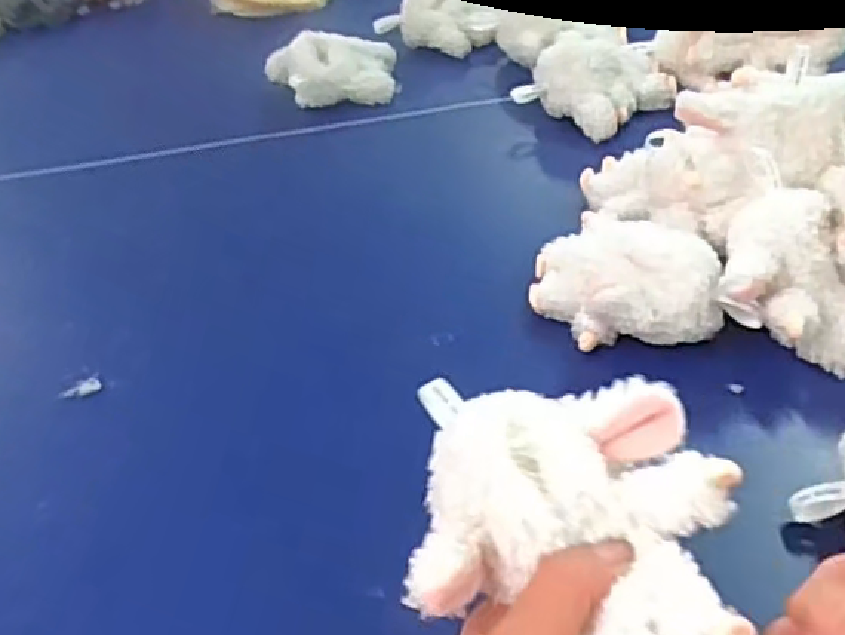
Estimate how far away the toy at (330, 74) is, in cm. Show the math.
Opposite edges: (264, 69), (394, 69)
True size ≈ 12.5 cm
Size in pixels = 394 − 264 = 130 px
Focal length ≈ 890 px
Distance = focal length × true size ÷ size in pixels = 890 × 12.5 ÷ 130 = 85.6 cm
